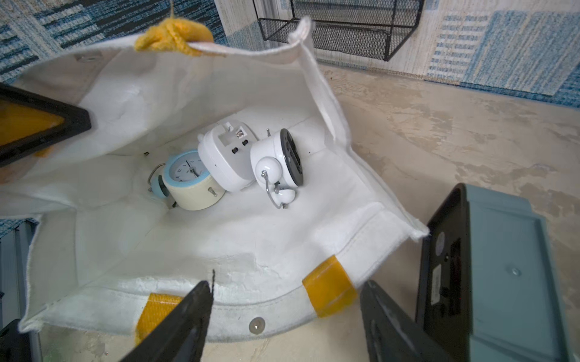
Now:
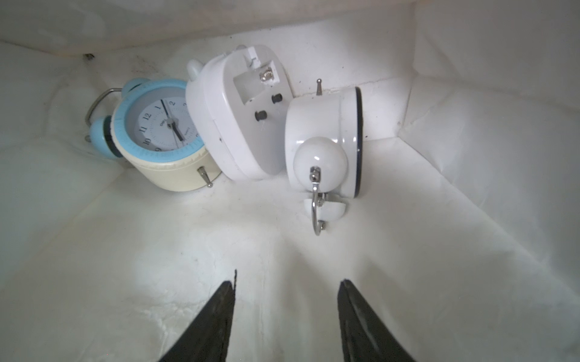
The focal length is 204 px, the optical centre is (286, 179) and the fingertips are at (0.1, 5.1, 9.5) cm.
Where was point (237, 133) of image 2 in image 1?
[223, 160]
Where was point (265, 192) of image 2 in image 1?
[250, 196]
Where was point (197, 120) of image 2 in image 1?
[204, 161]
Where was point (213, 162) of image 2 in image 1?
[216, 183]
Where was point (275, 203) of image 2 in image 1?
[256, 201]
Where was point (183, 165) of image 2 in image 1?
[201, 187]
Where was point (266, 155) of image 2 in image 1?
[243, 171]
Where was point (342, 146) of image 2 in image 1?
[277, 158]
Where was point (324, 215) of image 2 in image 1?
[282, 199]
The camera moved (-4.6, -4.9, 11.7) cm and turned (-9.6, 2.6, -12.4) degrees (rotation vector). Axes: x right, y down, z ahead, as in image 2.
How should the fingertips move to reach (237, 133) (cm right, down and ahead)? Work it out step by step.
Match in image 1: (223, 160)
Lens distortion: small, but non-square pixels can throw off triangulation
Depth by eye ≈ 13.3 cm
Right of the camera ≈ -3.2 cm
Down from the camera ≈ -2.8 cm
Offset = (right, down, depth) − fingertips = (-3.2, -2.8, 13.3) − (0.1, 5.1, 9.5) = (-3.3, -7.9, 3.8) cm
Between the fingers? no
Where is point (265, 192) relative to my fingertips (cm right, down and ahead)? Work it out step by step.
Match in image 1: (250, 196)
Lens distortion: small
Corrected for the turn = (250, 196) rotated by (9.6, -2.6, 12.4) degrees = (241, 153)
Parallax in y = 153 − 192 = -39 px
Pixels from centre = 153 − 179 = -26 px
Depth = (focal length × move down − pixels from centre × move ahead) ÷ parallax = (204 × (-4.9) − (-26) × 11.7) ÷ (-39) = (-999.6 − (-304.2)) ÷ (-39) = -695.4 ÷ (-39) = 17.8 cm
Right of the camera = (x − centre x) × depth ÷ focal length = (265 − 286) × 17.8 ÷ 204 = -1.8 cm
Down from the camera = (y − centre y) × depth ÷ focal length = (192 − 179) × 17.8 ÷ 204 = 1.1 cm
Offset = (right, down, depth) − fingertips = (-1.8, 1.1, 17.8) − (0.1, 5.1, 9.5) = (-1.9, -4.0, 8.3) cm
Between the fingers? no
